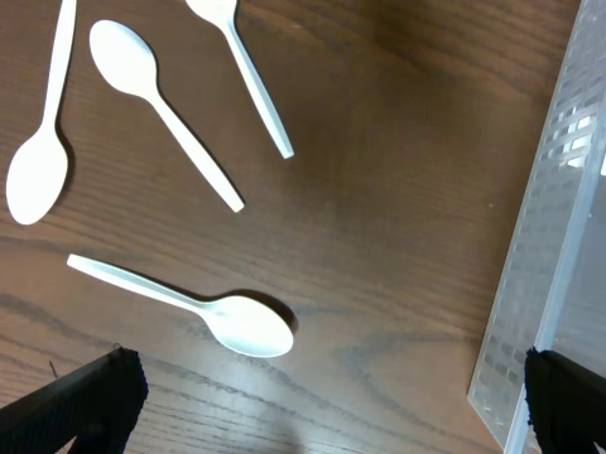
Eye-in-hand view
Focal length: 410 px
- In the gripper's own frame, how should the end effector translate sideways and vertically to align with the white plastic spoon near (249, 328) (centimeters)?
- left by 5.7cm, down by 11.9cm
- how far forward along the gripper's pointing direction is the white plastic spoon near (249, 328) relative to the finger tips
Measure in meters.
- 0.158m
